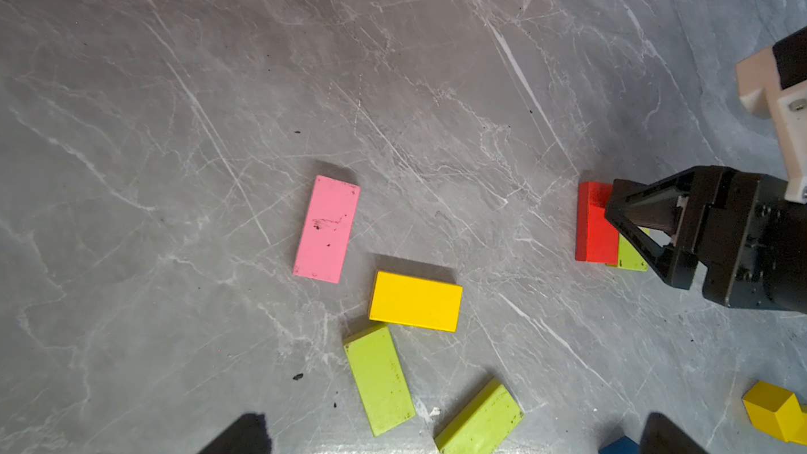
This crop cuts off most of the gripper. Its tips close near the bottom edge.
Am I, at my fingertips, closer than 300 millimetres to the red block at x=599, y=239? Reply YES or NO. YES
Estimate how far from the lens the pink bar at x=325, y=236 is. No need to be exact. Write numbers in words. two hundred forty-three millimetres
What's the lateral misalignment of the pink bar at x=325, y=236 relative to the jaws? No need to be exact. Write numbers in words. left seventy-eight millimetres
